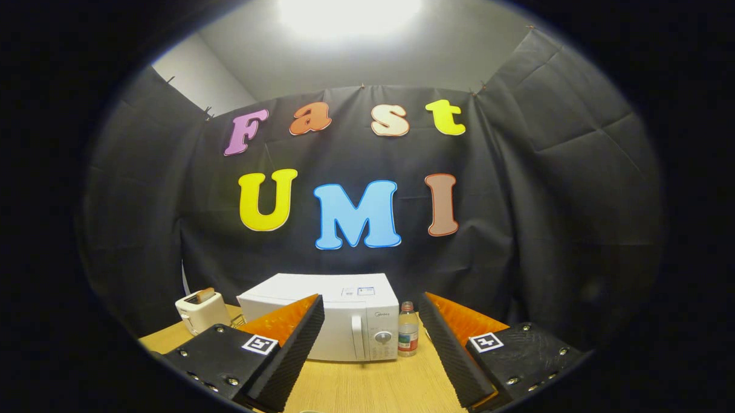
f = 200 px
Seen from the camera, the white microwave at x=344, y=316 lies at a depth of 0.358 meters.
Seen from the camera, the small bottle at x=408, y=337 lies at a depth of 0.379 meters.
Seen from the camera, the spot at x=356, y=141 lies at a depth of 0.865 meters.
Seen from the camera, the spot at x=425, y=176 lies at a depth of 0.813 meters.
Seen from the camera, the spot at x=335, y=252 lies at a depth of 0.783 meters.
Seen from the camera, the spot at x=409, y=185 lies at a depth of 0.813 meters.
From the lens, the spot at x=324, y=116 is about 0.917 meters away.
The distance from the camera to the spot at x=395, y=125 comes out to 0.870 meters.
